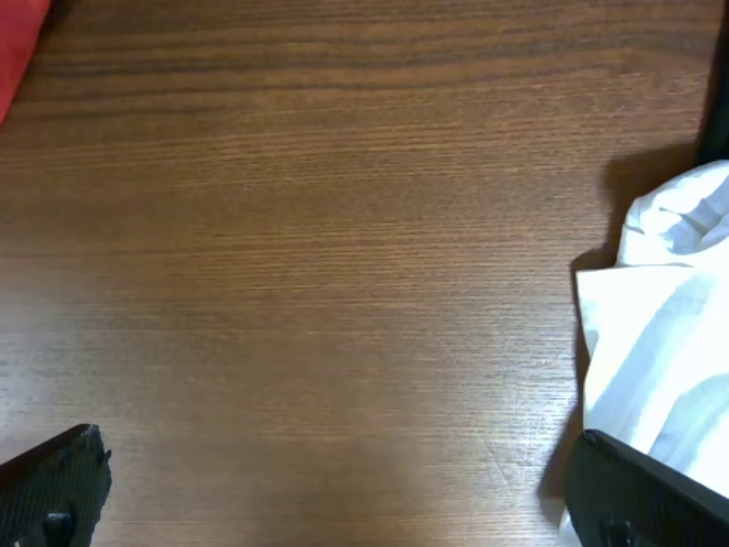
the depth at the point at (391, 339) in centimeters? ~25.7 centimeters
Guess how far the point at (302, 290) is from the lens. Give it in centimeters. ~25.3 centimeters
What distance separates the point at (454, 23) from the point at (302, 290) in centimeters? ~14.5 centimeters
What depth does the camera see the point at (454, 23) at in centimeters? ~22.3 centimeters
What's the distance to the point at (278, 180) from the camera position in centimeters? ~24.1 centimeters
